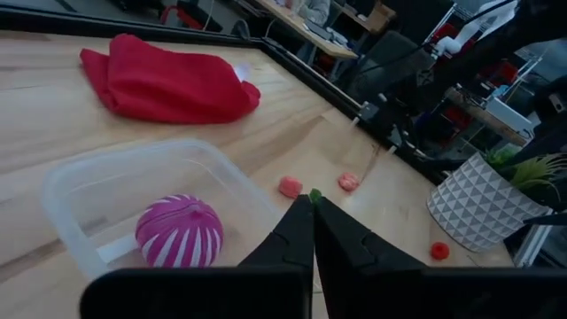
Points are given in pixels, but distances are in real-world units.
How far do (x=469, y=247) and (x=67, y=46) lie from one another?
0.649 m

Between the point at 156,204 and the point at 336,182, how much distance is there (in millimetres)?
281

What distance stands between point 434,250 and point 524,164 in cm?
20.4

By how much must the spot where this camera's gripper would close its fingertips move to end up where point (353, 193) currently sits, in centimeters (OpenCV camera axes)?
(9.1, 2.7, 31.5)

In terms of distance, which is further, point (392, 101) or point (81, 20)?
point (392, 101)

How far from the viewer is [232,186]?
0.227 meters

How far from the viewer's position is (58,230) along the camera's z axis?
5.23 inches

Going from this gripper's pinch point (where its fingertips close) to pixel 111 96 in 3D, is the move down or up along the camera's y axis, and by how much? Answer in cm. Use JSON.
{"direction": "up", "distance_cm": 8.4}

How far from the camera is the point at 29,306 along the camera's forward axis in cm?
14.6

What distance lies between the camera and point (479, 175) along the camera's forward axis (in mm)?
465

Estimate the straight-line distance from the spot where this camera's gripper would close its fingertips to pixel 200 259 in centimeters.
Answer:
10.3

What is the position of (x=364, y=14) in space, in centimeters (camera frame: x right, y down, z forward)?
(120.6, -225.2, 434.9)

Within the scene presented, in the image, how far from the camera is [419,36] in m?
4.165

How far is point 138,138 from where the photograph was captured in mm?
275

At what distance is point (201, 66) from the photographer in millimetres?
330

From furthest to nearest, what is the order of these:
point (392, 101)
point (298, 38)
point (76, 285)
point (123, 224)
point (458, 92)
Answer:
point (298, 38), point (458, 92), point (392, 101), point (123, 224), point (76, 285)

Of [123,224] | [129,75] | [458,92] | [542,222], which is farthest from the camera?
[458,92]

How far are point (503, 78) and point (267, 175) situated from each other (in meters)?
3.631

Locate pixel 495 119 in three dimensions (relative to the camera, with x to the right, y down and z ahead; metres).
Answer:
(1.578, -0.323, 2.131)

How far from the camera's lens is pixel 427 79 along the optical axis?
592 millimetres

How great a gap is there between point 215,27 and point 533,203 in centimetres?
281.2

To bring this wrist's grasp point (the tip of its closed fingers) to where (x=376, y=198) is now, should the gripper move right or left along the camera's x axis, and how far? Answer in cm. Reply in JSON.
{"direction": "right", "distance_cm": 13.5}

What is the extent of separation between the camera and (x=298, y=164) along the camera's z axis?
1.316 feet

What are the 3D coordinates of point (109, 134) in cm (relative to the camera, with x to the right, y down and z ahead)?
(-16.1, -2.6, 26.0)

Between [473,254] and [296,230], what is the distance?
543mm

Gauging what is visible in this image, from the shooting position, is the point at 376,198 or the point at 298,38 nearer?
the point at 376,198

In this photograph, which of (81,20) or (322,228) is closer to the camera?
(322,228)
